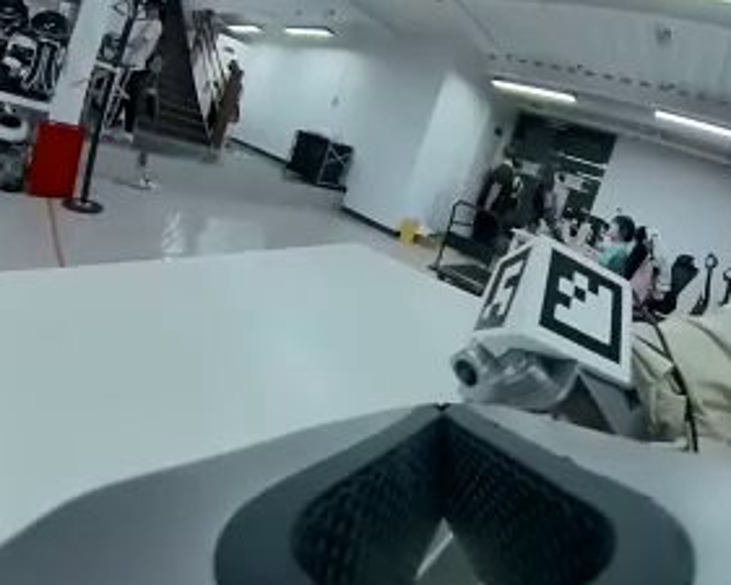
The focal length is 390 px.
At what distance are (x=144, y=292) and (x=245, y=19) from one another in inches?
246.74

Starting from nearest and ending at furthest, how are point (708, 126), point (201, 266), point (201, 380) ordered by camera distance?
point (201, 380), point (201, 266), point (708, 126)

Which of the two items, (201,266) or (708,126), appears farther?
(708,126)

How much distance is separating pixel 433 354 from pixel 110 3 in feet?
10.684

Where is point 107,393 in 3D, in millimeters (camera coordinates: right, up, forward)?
(-203, -84, 297)

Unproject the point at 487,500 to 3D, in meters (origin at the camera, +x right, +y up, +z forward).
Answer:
(0.029, -0.055, 0.096)

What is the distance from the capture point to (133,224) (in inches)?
103.24

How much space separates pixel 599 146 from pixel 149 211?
15.169 feet

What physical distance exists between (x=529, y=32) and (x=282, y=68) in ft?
11.317

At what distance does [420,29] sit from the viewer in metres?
4.088

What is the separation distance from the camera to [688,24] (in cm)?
179.6

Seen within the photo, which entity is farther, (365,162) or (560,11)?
(365,162)

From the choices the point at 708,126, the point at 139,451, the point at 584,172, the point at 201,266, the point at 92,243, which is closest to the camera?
the point at 139,451

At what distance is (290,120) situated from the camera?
5175 millimetres

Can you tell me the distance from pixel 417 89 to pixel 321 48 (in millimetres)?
1591

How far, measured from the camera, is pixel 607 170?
386.3 cm

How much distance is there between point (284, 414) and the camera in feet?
1.169

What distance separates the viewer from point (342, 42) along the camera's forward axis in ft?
15.128

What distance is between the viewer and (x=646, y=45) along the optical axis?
2543mm

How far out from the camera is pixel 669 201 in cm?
360.6

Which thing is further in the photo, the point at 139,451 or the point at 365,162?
the point at 365,162

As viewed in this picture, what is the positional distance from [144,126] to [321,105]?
2.215 m

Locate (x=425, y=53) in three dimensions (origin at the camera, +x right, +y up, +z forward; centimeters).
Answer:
(63.9, 289.6, 416.5)
